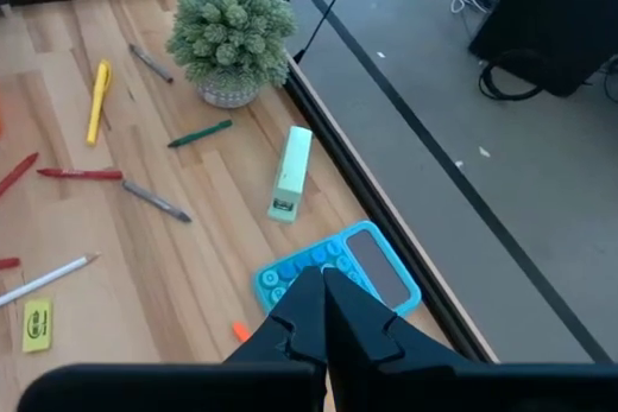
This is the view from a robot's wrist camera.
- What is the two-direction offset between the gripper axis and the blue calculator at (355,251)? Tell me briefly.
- Go 6.5cm right and 12.9cm down.
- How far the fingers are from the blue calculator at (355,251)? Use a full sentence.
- The gap between the jaw tips and the blue calculator at (355,251) is about 32.2cm.
